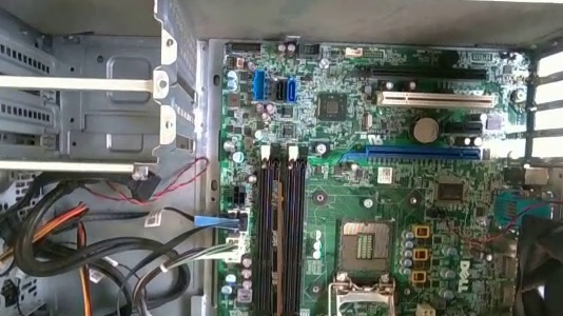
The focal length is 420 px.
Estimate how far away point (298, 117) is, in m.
0.33
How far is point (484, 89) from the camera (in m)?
0.33
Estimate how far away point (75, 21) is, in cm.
28.8
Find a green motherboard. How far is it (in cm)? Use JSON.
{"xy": [396, 132], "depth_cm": 32.9}
